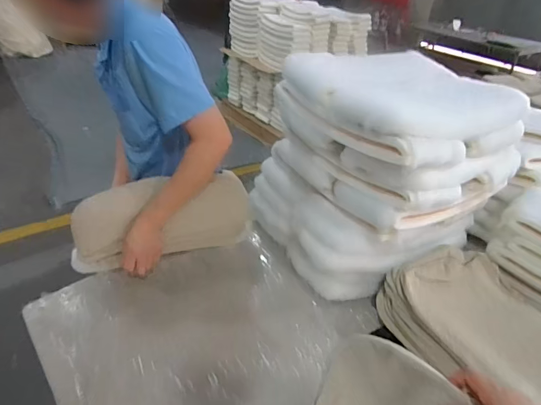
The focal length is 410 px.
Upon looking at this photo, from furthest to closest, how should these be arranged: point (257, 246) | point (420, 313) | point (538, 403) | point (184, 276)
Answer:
point (257, 246) > point (184, 276) > point (420, 313) > point (538, 403)

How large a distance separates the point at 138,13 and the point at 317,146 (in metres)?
0.49

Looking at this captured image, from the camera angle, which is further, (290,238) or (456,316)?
(290,238)

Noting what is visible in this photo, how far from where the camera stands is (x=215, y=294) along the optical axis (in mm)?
1082

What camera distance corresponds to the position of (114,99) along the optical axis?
1025mm

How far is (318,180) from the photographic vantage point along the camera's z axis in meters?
1.05

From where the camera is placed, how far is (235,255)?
1.18m

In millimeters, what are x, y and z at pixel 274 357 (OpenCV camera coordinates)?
(9, 345, 913)

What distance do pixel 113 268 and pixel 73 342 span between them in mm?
223

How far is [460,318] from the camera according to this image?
903mm

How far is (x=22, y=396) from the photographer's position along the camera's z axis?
157.8cm

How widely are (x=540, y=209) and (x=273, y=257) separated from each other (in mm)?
760

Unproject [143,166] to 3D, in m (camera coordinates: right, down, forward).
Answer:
(-0.342, -0.096, 1.106)

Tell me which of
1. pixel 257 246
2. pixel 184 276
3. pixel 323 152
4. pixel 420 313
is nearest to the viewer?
pixel 420 313

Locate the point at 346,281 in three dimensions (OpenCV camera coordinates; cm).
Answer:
(18.8, 19.7, 101.7)

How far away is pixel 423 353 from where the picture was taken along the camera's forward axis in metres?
0.87

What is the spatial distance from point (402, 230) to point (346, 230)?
0.403 feet

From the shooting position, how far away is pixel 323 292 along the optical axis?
1.05 metres

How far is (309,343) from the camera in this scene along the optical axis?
3.070ft

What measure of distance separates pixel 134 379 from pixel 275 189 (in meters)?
0.60

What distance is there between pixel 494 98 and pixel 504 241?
36.5cm

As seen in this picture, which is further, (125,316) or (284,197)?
(284,197)

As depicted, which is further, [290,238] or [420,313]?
[290,238]
